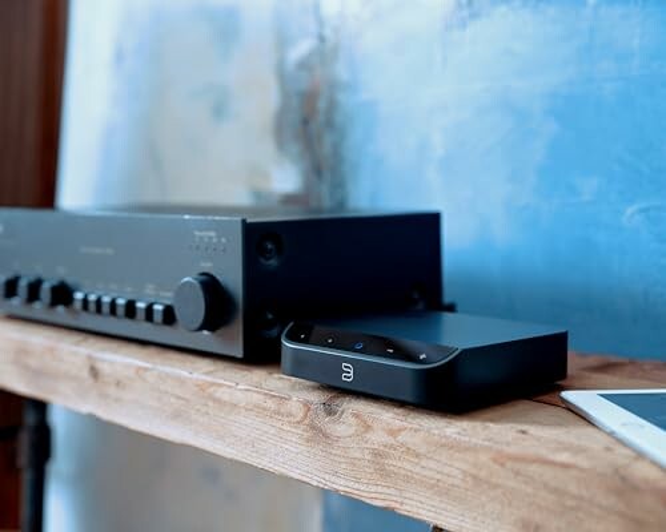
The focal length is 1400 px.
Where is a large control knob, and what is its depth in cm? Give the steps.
Pixel: (201, 303)
Edges: (183, 279), (220, 326)
Span in the image = √((220 - 183)² + (326 - 279)²) = 60 px
Actual span ≈ 5.5 cm
Distance = focal length · actual span / span in the image = 1400 · 5.5 / 60 = 128.3 cm
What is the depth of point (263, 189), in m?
1.868
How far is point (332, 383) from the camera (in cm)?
117.7
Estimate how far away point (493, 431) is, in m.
1.083
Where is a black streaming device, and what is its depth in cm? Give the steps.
Pixel: (426, 357)
Edges: (283, 351), (565, 362)
Span in the image = √((565 - 283)² + (362 - 351)²) = 282 px
Actual span ≈ 23.5 cm
Distance = focal length · actual span / span in the image = 1400 · 23.5 / 282 = 116.7 cm
